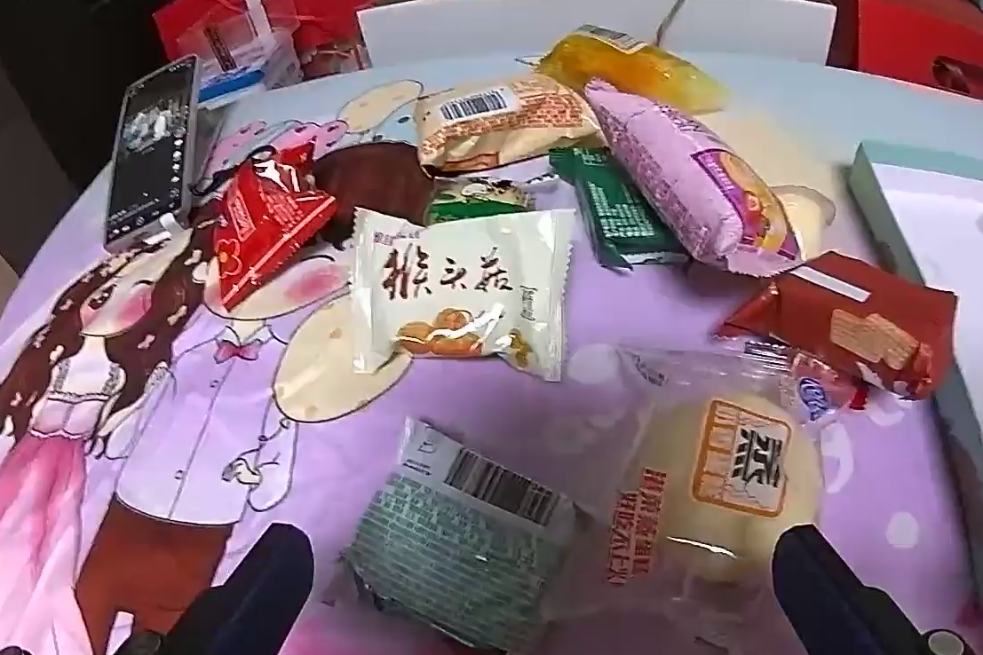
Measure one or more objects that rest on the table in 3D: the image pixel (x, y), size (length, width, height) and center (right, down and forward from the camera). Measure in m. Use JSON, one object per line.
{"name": "clear packaged bread bun", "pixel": [725, 461], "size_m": [0.101, 0.065, 0.042], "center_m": [0.063, 0.042, 0.147]}
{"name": "red snack packet", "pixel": [867, 322], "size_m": [0.074, 0.045, 0.050], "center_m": [0.123, -0.002, 0.164]}
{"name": "white cookie packet", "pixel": [491, 285], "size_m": [0.085, 0.055, 0.034], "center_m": [-0.013, -0.013, 0.211]}

